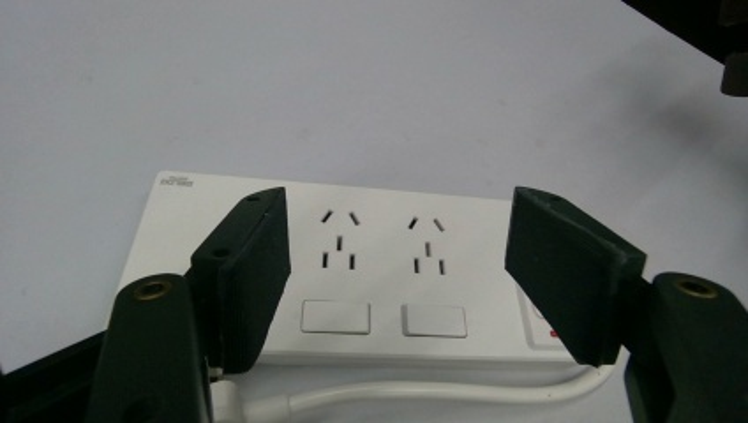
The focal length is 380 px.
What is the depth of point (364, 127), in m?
0.250
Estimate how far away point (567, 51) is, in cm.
33.6
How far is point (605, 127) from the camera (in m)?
0.293
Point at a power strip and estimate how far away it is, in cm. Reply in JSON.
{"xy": [403, 295], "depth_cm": 17.5}
